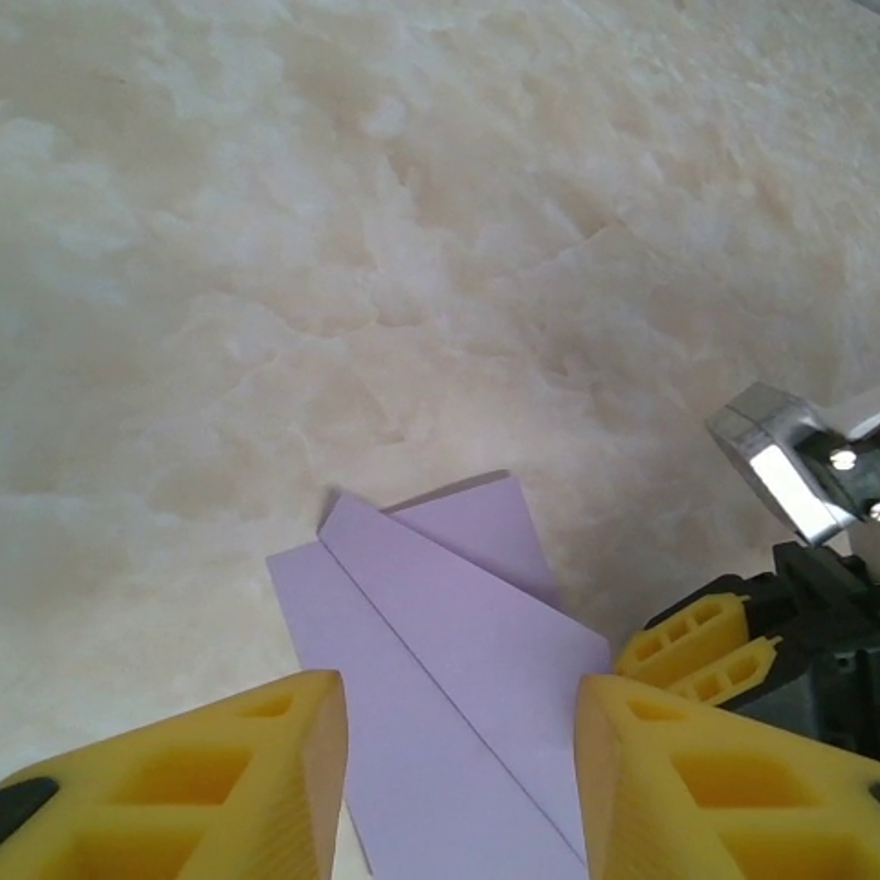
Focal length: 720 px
How far apart are the fingertips and the lilac paper at column 506, row 655? A rough figure will do.
Answer:
164 millimeters.
